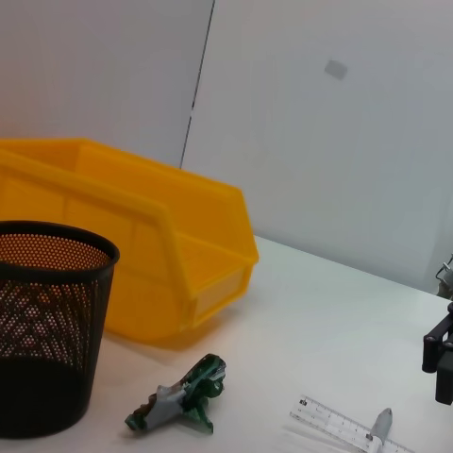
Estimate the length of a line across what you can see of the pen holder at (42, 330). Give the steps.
True span ~ 12.7 cm
Edge pixels: (59, 225), (59, 431)
Span in the image = 431 - 225 = 206 px
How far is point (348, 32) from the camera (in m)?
0.81
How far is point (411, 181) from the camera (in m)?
0.84
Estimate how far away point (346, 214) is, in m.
0.87
